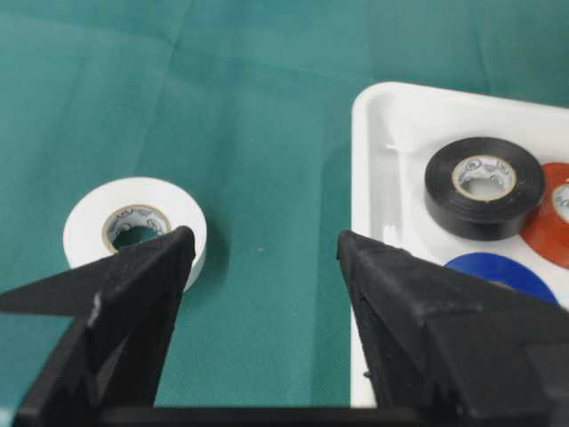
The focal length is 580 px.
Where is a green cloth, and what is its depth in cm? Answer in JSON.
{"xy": [218, 98], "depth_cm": 40.9}
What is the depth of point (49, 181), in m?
0.349
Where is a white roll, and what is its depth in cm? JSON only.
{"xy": [121, 205], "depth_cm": 32.5}
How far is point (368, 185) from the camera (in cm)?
32.3
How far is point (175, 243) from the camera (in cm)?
13.3
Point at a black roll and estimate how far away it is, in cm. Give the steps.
Pixel: (489, 218)
Edges: (426, 188), (544, 188)
Apparent span = 544 − 426 = 118 px
Physical span ≈ 6.8 cm
Distance from the camera = focal length × physical span / apparent span = 580 × 6.8 / 118 = 33.4 cm
